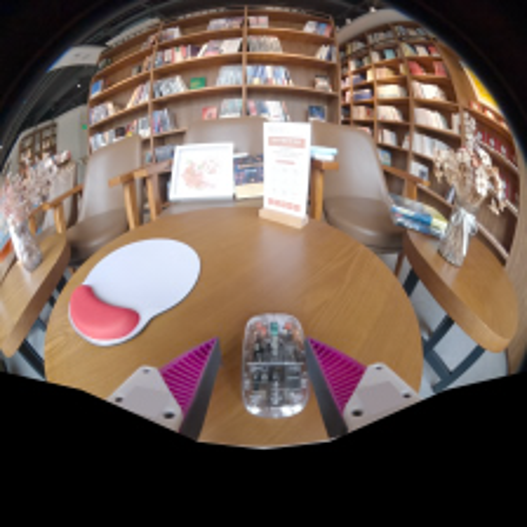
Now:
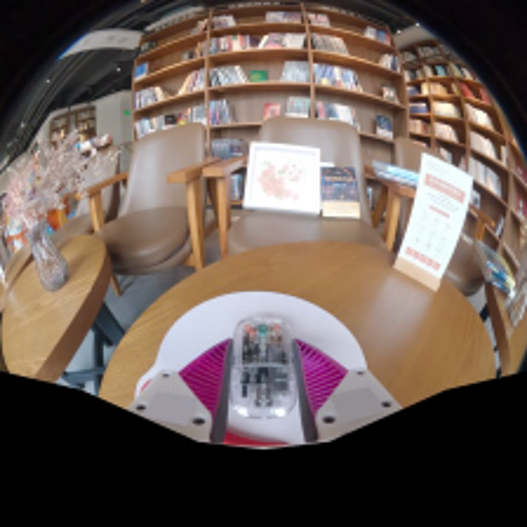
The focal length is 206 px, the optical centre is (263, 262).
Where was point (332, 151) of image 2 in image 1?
[247, 143]
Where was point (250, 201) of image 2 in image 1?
[175, 194]
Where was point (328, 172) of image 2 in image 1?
[240, 161]
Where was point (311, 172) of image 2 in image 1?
[226, 164]
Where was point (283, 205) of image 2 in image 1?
[202, 194]
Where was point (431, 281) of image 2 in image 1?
[295, 221]
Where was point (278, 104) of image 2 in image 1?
[215, 107]
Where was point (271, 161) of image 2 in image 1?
[192, 159]
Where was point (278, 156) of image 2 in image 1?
[198, 154]
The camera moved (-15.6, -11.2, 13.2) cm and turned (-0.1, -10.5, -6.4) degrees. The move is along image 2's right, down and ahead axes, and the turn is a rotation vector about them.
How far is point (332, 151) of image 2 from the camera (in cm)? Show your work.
In image 1: (247, 143)
Lens distortion: too large to triangulate
Depth ≈ 78.4 cm
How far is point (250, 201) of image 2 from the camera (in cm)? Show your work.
In image 1: (175, 194)
Lens distortion: too large to triangulate
Depth ≈ 79.2 cm
